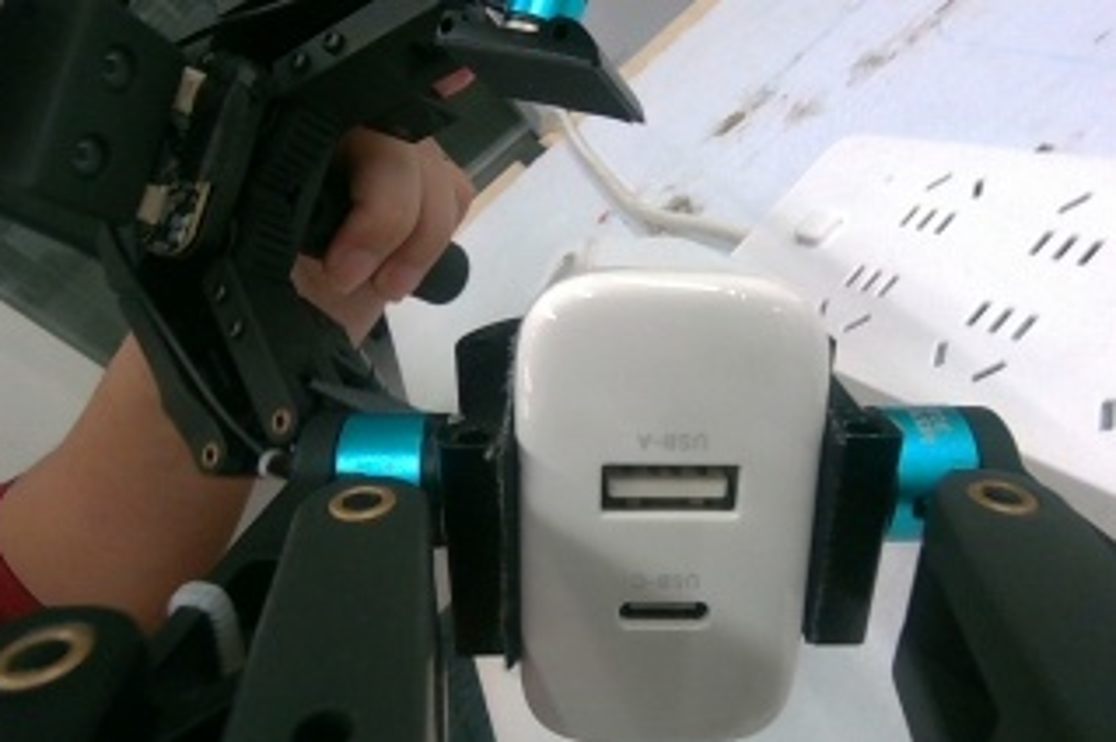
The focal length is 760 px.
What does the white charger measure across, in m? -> 0.03 metres.
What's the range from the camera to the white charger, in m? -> 0.09 metres.
